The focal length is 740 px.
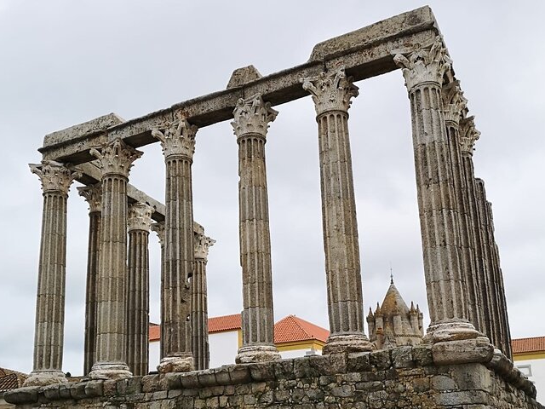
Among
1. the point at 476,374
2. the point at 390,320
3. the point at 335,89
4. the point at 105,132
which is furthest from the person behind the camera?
the point at 390,320

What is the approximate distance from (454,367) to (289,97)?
7797 millimetres

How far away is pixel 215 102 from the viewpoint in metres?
18.6

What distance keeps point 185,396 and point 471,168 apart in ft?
29.6

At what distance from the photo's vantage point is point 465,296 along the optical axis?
14208 mm

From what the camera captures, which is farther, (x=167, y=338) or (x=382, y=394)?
(x=167, y=338)

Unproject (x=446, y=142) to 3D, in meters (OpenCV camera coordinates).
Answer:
(3.58, -1.27, 15.18)

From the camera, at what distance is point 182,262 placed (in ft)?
58.1

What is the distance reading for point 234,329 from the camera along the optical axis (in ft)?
148

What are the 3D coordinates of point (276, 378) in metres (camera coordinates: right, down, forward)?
(0.08, 3.48, 14.73)

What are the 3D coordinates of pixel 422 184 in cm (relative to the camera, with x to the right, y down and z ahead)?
(304, -40, 1492)

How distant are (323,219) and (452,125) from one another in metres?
3.88

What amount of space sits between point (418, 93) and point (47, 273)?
35.8 ft

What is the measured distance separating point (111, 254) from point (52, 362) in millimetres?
3235

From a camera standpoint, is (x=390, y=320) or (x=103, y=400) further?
(x=390, y=320)

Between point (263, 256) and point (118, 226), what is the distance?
4.59 m

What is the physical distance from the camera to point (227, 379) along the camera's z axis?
15.2m

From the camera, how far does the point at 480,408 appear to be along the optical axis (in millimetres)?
12606

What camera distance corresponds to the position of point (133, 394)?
16.5 meters

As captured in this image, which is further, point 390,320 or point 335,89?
point 390,320

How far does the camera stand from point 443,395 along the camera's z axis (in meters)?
13.0

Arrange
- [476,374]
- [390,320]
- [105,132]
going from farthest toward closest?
[390,320] > [105,132] > [476,374]

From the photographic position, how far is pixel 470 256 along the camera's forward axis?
1525 centimetres
